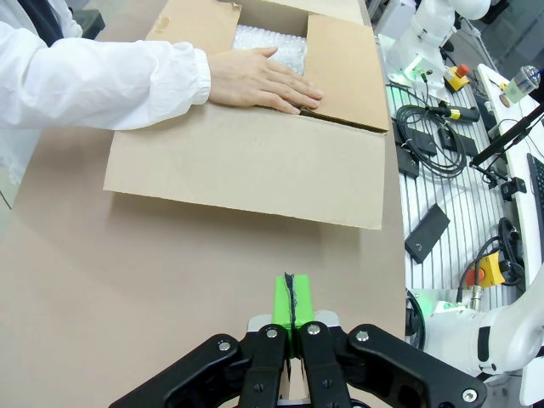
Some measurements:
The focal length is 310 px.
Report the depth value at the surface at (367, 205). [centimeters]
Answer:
Looks like 35.1 cm.
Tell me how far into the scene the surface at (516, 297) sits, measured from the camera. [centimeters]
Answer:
Somewhere near 62.5 cm.
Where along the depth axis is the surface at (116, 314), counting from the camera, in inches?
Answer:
12.9 in or so.
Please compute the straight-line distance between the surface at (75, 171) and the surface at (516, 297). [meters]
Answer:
My estimate is 1.032 m.
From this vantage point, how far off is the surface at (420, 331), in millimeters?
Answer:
Its depth is about 504 mm.
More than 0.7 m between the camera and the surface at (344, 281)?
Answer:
no
